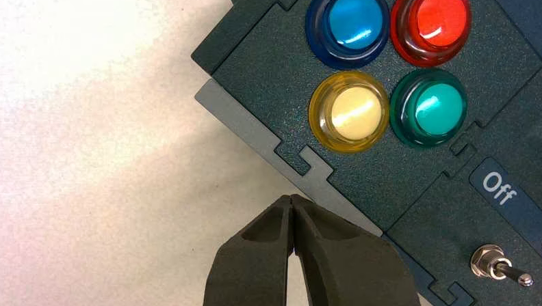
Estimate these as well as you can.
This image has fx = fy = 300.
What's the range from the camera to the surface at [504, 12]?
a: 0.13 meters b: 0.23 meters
a
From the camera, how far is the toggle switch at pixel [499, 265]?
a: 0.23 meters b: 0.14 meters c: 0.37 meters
b
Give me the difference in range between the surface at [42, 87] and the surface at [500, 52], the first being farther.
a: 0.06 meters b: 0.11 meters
a
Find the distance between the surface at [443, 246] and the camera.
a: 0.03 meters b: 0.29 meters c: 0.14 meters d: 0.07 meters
c
